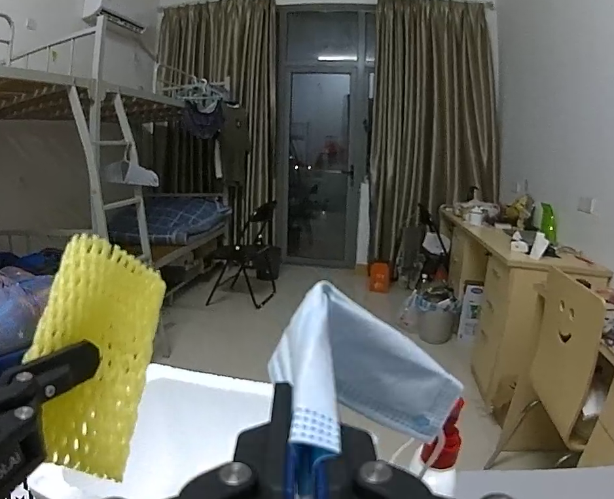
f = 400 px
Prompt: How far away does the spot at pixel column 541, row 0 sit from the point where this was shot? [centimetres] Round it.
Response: 212 cm

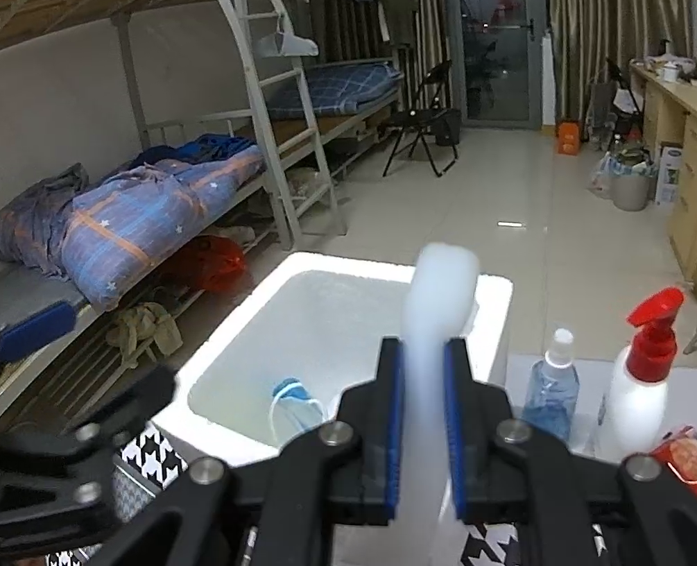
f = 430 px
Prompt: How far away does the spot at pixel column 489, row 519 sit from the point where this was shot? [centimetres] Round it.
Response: 7 cm

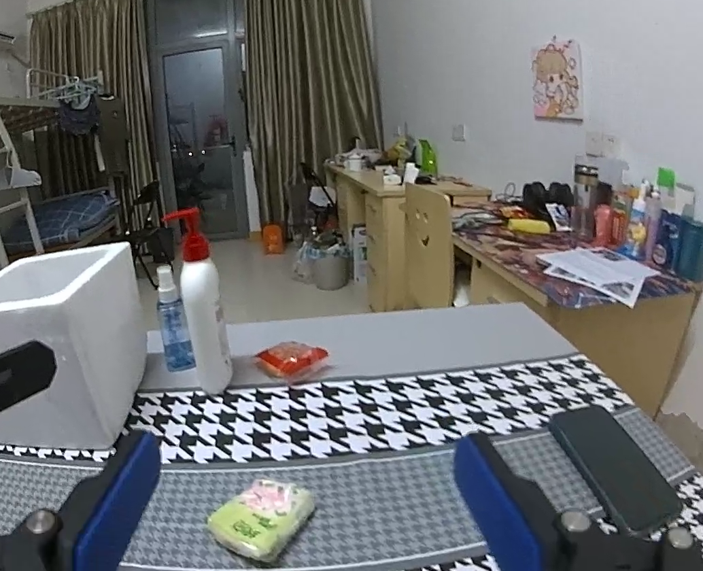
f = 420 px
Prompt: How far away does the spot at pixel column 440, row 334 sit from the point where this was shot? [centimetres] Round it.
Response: 56 cm

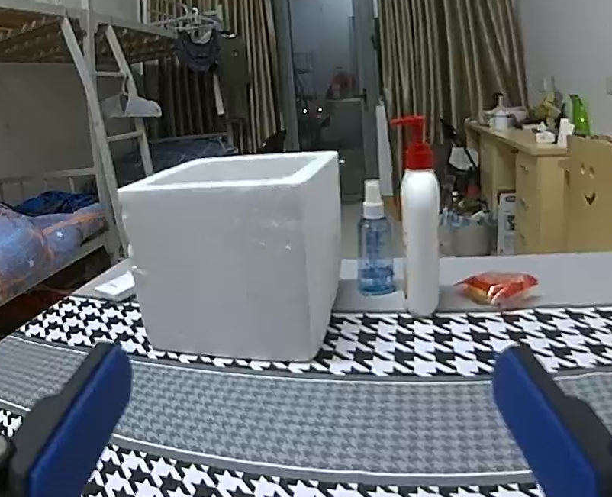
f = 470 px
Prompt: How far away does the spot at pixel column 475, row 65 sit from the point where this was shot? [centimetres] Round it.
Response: 352 cm

